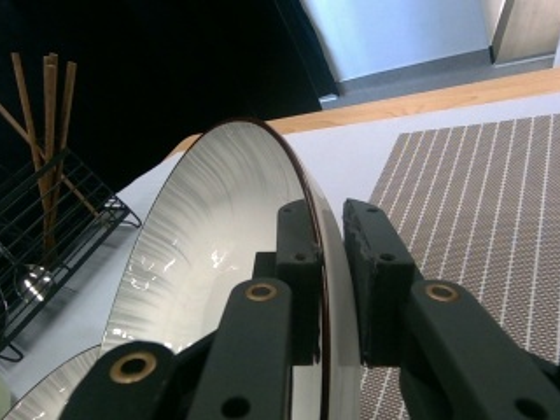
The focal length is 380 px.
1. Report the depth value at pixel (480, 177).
28 centimetres
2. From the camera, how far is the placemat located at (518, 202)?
25 centimetres
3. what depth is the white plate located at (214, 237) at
20 centimetres
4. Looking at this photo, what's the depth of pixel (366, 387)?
21 centimetres
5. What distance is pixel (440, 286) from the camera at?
7 centimetres
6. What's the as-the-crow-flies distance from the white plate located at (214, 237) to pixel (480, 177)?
20 centimetres
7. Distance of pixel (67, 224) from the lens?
51 centimetres
